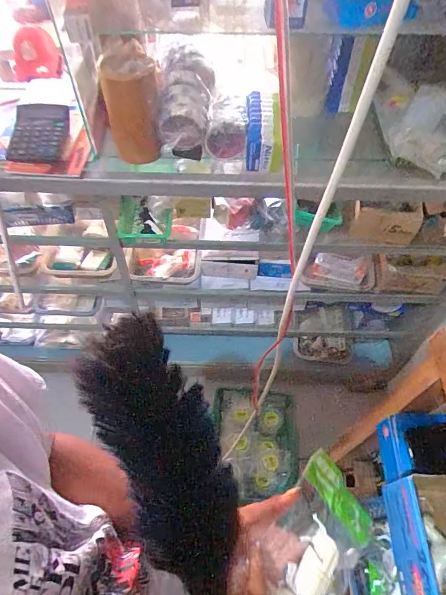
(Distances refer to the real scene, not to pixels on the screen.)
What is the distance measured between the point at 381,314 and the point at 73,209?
1.122 m

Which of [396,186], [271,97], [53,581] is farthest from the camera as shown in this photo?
[271,97]

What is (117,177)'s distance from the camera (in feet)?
2.825

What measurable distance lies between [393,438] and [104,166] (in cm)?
78.8

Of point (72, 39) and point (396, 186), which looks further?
point (396, 186)

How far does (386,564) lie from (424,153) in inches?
31.91

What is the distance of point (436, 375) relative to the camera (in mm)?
523

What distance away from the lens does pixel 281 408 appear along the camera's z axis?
1.135 meters

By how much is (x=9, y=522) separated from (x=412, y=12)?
88.7 cm

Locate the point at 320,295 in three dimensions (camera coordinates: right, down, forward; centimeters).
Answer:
(31.3, -0.7, 125.7)

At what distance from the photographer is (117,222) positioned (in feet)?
3.426

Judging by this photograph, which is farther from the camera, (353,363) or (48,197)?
(353,363)

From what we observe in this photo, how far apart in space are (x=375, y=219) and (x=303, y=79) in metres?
0.385

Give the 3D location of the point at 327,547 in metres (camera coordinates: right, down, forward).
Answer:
(0.113, 0.273, 0.423)

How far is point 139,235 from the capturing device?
100.9 centimetres

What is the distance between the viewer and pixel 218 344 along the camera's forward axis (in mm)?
1627

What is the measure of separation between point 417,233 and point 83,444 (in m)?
0.926

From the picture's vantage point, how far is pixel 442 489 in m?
0.631

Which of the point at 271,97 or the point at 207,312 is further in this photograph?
the point at 207,312

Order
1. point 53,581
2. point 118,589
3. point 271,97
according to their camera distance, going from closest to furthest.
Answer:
point 53,581 < point 118,589 < point 271,97

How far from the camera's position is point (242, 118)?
0.830m

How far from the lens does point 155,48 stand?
0.856 meters

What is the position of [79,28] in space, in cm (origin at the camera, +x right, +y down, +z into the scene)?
(-24.1, -45.0, 66.1)
